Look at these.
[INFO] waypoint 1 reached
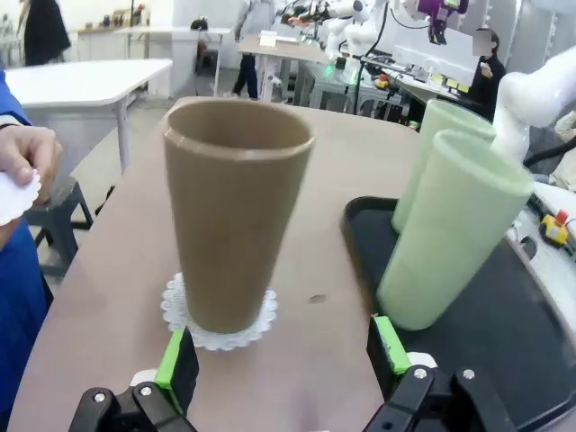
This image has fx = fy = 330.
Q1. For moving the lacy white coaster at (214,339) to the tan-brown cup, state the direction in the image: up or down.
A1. Up.

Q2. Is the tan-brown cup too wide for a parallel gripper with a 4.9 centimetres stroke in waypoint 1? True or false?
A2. True.

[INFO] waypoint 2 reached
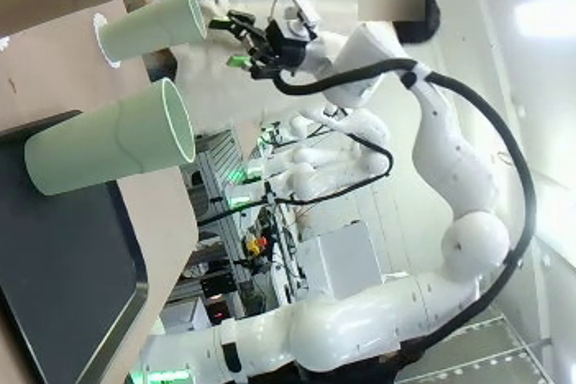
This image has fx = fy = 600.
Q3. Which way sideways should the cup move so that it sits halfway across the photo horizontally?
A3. Right.

